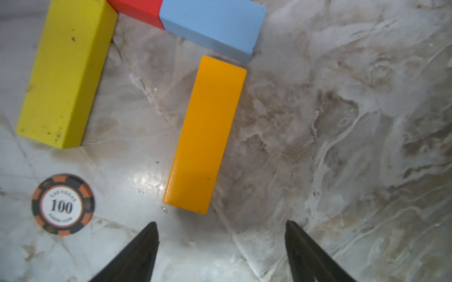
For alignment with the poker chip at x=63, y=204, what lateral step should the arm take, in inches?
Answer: Just about 4.4 inches left.
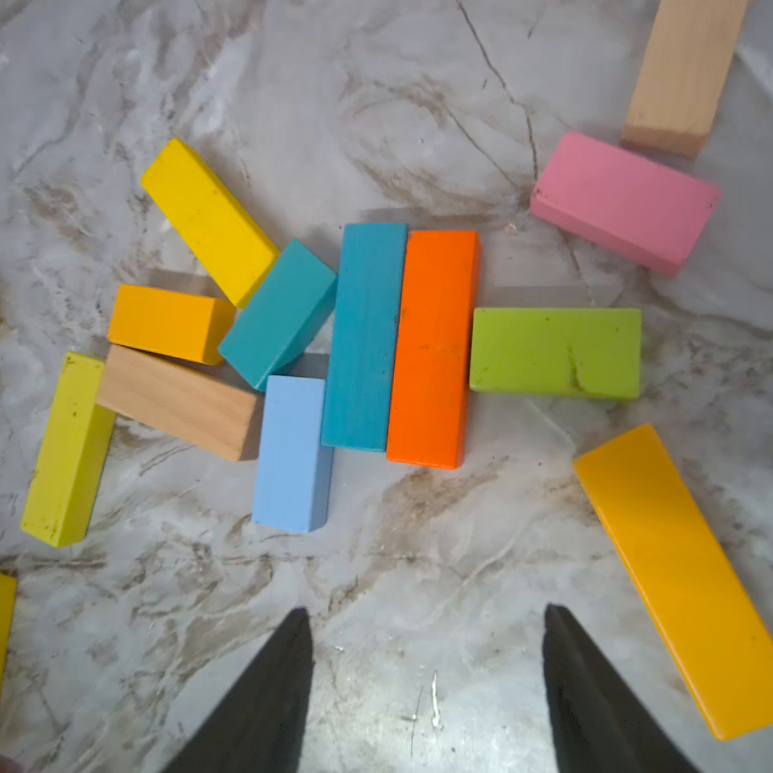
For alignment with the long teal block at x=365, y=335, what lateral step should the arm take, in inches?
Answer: Just about 1.1 inches left.
